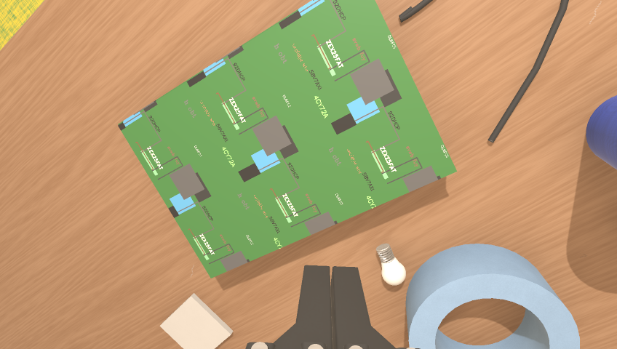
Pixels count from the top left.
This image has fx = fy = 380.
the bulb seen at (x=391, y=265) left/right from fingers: Right by 5.7 centimetres
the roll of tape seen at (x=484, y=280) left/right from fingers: Right by 11.1 centimetres
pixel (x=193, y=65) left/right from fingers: Left by 10.5 centimetres
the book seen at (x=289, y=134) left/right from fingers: Left by 2.4 centimetres
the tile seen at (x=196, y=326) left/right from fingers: Left by 11.9 centimetres
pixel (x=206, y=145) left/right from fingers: Left by 8.9 centimetres
